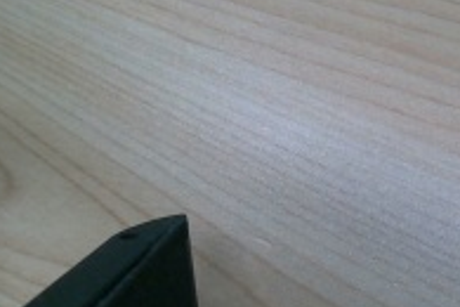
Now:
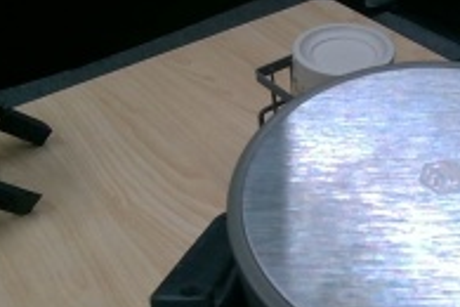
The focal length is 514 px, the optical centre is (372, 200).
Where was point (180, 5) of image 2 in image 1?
out of view
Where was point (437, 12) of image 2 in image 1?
out of view
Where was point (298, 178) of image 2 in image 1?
moved
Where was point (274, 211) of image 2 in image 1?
moved
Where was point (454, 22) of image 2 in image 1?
out of view
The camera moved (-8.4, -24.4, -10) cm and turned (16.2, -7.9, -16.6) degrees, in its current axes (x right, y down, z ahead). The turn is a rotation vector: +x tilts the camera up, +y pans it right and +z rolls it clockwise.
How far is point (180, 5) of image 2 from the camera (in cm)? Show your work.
Match in image 1: out of view, so can't triangulate
Depth by eye ≈ 157.6 cm
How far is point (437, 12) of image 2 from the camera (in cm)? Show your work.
Match in image 1: out of view, so can't triangulate
Depth by eye ≈ 182.2 cm
